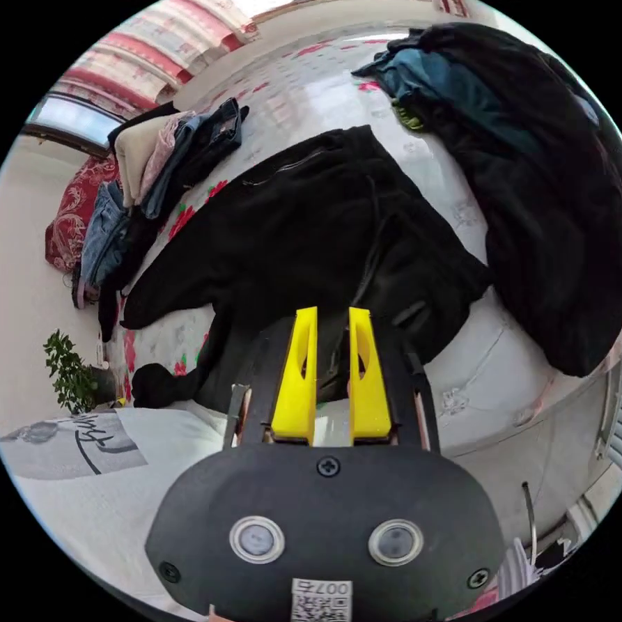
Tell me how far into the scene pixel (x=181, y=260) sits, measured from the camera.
About 50.9 centimetres
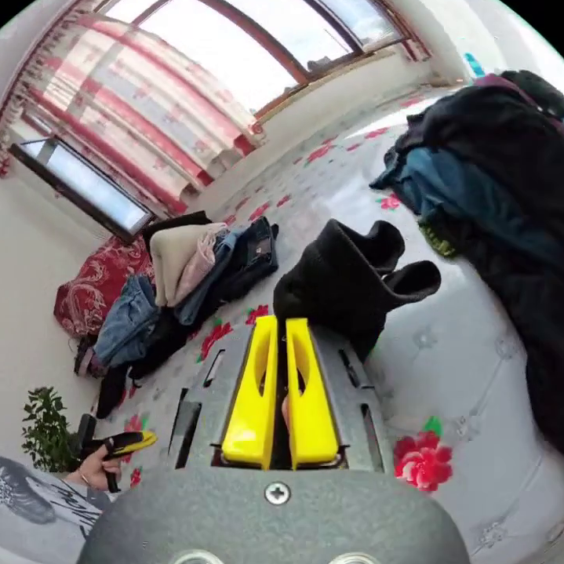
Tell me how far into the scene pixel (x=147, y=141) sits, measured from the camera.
About 153.9 centimetres
